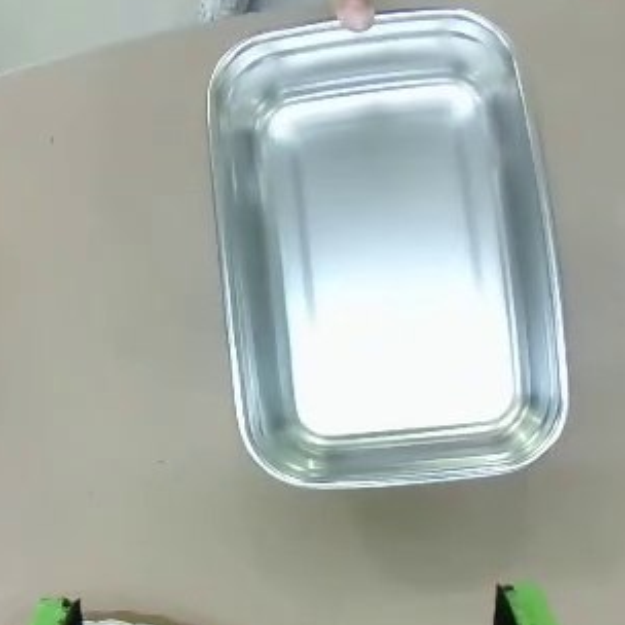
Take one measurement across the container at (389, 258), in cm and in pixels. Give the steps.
Actual size ≈ 12.9 cm
Opposite edges: (223, 266), (552, 233)
Apparent size = sqrt((552 - 223)^2 + (266 - 233)^2) = 331 px
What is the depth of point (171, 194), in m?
0.346
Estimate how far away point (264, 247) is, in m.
0.326
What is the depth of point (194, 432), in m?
0.350
